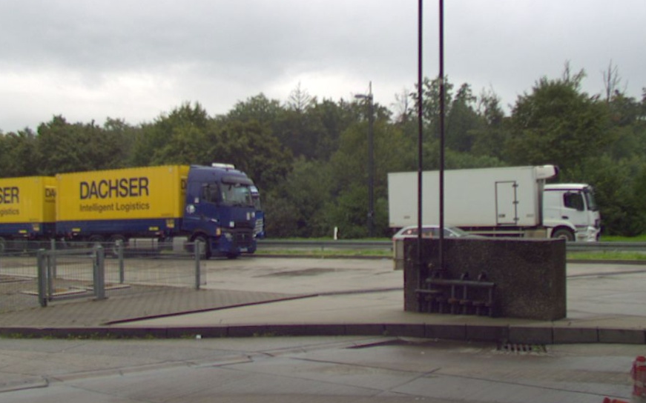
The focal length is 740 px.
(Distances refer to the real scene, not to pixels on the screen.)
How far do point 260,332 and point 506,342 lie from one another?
306cm

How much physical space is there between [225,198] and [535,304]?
23.3 m

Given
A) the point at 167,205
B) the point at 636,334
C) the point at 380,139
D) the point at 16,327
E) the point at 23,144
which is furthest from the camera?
the point at 23,144

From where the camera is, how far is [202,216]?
30570 mm

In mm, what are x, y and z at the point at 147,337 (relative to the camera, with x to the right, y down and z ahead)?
(-2274, 1710, 9351)

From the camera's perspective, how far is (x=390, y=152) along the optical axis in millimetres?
48763

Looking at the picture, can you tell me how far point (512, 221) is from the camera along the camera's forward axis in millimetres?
36834

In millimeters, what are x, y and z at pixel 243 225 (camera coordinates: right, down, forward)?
(-3371, 1000, 30957)

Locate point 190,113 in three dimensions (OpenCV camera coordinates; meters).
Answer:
(-10.14, -6.53, 55.98)

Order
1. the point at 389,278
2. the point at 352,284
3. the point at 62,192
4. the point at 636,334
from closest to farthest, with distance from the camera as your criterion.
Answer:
the point at 636,334 < the point at 352,284 < the point at 389,278 < the point at 62,192

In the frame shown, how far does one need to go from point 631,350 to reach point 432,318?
8.34 feet

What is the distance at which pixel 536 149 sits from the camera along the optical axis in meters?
44.4

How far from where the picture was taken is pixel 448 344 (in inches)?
373

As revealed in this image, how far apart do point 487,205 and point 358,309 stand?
27.0 metres

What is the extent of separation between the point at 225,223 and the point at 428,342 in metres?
21.3

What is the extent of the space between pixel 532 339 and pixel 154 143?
4765cm

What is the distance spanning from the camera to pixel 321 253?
32.9m

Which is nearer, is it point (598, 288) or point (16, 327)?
point (16, 327)

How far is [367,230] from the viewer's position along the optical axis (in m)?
47.4

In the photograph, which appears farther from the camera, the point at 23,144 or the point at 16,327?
the point at 23,144

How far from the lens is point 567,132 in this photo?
43.7 meters

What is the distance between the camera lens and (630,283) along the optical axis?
58.2ft

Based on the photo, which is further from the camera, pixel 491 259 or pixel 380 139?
pixel 380 139
